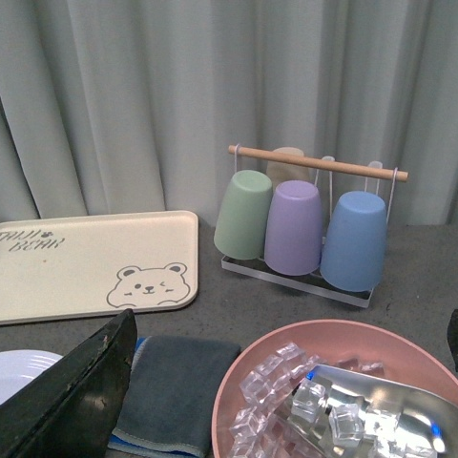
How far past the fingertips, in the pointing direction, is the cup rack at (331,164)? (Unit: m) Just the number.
0.403
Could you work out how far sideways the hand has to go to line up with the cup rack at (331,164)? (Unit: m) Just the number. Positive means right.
0.093
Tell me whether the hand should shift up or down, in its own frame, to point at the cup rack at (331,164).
down
